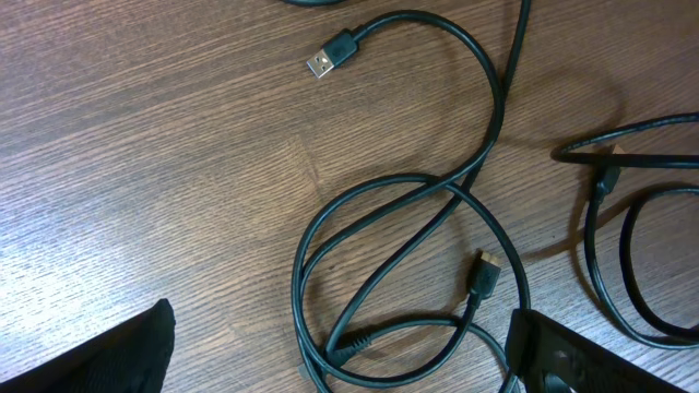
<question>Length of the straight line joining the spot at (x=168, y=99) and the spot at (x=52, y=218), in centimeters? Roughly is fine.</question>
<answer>9 centimeters</answer>
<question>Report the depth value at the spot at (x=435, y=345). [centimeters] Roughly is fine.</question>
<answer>22 centimeters</answer>
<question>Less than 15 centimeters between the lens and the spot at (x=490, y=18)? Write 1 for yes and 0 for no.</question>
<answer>0</answer>
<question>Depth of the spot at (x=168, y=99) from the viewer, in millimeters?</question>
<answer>210 millimeters</answer>
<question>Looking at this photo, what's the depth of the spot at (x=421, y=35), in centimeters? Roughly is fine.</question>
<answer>23 centimeters</answer>
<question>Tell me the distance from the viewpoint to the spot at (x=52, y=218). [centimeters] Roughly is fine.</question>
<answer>20 centimeters</answer>
